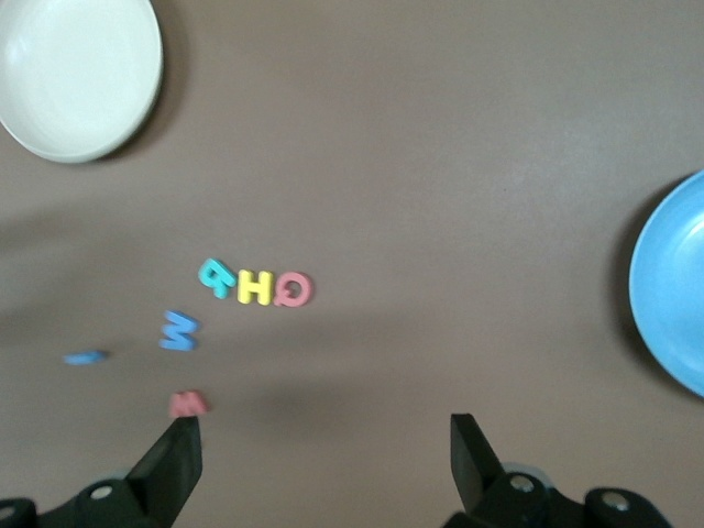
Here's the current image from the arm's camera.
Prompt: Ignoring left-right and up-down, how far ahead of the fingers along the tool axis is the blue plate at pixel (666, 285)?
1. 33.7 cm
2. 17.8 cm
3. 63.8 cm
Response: 2

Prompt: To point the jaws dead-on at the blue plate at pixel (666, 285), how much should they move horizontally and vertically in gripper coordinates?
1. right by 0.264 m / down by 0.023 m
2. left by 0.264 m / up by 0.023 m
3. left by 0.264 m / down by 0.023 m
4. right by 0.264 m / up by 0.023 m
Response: 4

